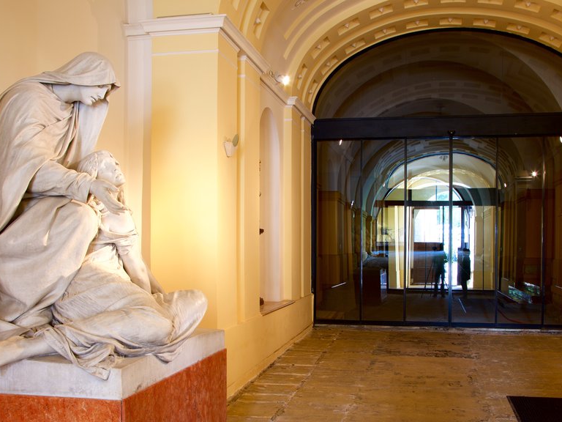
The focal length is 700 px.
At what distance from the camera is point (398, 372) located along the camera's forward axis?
846 centimetres

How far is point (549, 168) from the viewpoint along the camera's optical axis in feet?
43.3

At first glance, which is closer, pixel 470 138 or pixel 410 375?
pixel 410 375

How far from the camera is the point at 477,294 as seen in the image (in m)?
13.9

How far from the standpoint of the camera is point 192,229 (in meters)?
6.56

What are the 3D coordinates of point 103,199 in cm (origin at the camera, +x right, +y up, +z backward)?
(-98, 6, -379)

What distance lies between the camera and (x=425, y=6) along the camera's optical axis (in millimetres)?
11651

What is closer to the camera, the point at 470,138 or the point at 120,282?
the point at 120,282

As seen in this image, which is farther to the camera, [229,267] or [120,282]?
[229,267]

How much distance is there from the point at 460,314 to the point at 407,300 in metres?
1.06

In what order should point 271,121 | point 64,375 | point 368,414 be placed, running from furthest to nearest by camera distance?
point 271,121, point 368,414, point 64,375

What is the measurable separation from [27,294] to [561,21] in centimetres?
1009

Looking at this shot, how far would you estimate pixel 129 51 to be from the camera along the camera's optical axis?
21.9 feet

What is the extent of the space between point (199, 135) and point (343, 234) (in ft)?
24.5

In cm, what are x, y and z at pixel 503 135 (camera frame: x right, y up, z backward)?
(399, 136, -1271)

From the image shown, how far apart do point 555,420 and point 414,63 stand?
27.8 feet

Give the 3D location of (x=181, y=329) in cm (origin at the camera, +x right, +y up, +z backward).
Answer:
(-59, -70, -413)

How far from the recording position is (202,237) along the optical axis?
6559mm

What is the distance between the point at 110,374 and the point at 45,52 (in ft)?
9.57

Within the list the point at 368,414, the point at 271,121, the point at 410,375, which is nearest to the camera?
the point at 368,414

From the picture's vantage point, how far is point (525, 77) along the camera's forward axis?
42.7ft

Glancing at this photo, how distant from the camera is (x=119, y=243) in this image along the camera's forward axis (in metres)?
4.23

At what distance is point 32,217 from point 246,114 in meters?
4.14
